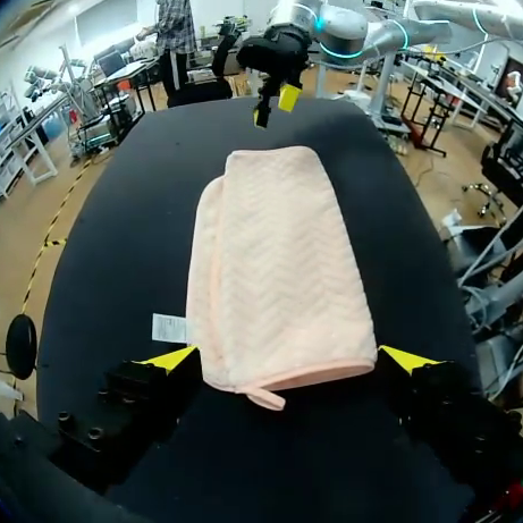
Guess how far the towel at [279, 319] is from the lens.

23.0 cm

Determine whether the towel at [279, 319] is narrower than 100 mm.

no

